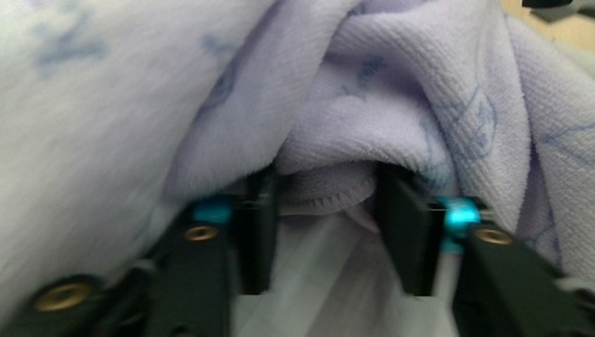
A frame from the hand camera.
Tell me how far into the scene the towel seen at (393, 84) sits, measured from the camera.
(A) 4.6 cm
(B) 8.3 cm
(B)
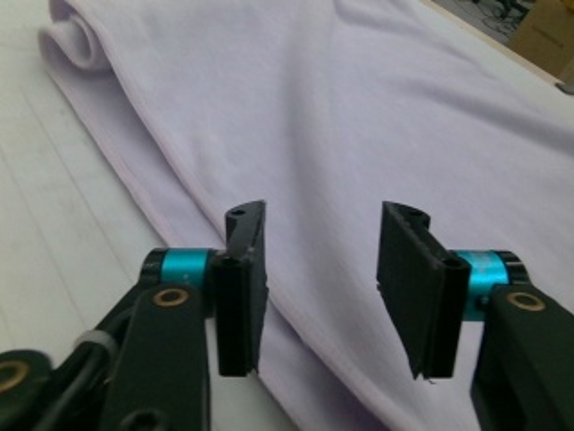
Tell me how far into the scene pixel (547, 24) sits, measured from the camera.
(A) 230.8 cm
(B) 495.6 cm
(A)
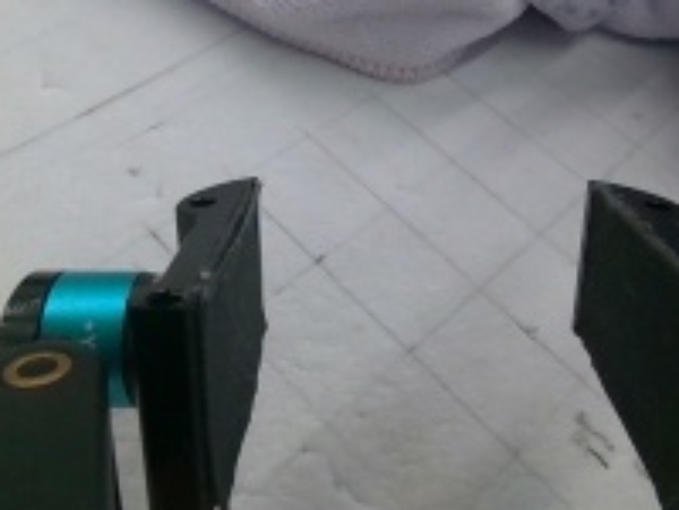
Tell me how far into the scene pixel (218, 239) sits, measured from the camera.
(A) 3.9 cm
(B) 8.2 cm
(B)
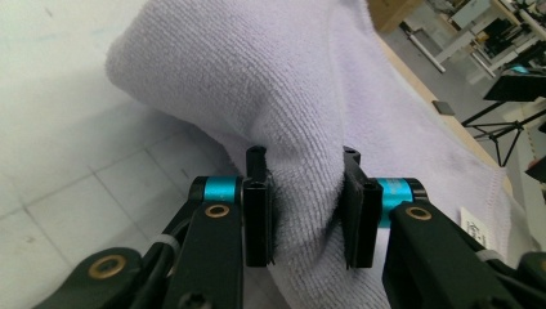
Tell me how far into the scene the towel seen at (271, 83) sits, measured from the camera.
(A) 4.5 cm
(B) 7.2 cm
(B)
